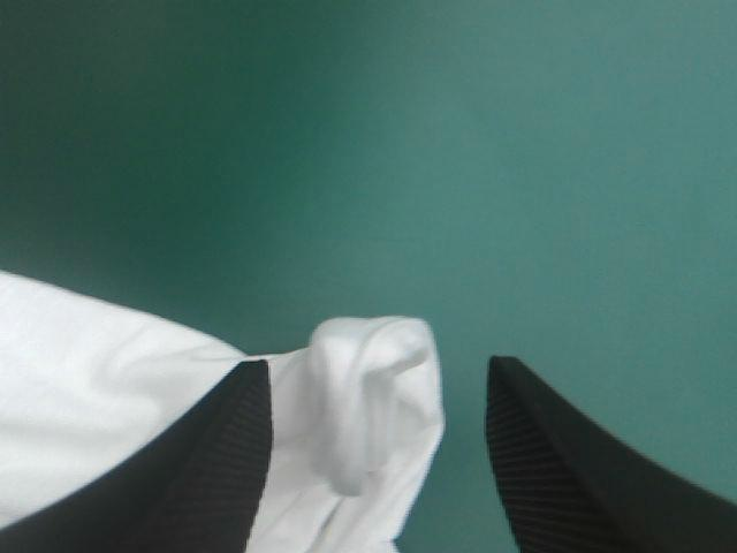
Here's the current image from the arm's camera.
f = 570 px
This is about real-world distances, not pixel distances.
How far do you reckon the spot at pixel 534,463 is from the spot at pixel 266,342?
About 14.4 cm
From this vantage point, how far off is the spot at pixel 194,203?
About 22.9 cm
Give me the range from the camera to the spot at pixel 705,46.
About 25.1 cm
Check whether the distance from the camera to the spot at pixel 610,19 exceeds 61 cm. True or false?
False
